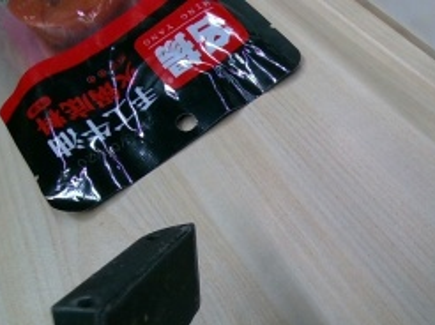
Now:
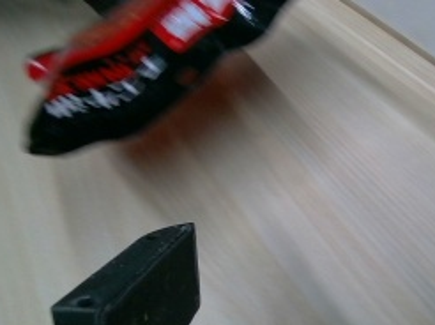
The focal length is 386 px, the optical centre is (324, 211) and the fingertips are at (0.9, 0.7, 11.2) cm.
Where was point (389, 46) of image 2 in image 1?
[349, 9]
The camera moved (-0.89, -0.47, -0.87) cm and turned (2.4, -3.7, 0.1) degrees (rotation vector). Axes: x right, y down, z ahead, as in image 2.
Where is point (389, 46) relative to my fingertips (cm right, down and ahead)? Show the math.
Match in image 1: (349, 9)
Lens distortion: small
Corrected for the turn = (349, 9) rotated by (-2.4, 3.7, -0.1) degrees = (373, 28)
Disparity in y = 28 − 46 = -18 px
Pixels from centre = 28 − 211 = -183 px
Depth = (focal length × move down − pixels from centre × move ahead) / disparity = (386 × (-0.47) − (-183) × (-0.87)) / (-18) = (-181.42 − 159.21) / (-18) = -340.63 / (-18) = 18.9 cm
Right of the camera = (x − centre x) × depth / focal length = (389 − 324) × 18.9 / 386 = 3.2 cm
Down from the camera = (y − centre y) × depth / focal length = (46 − 211) × 18.9 / 386 = -8.1 cm
Offset = (right, down, depth) − fingertips = (3.2, -8.1, 18.9) − (0.9, 0.7, 11.2) = (2.3, -8.8, 7.7) cm
Between the fingers? no
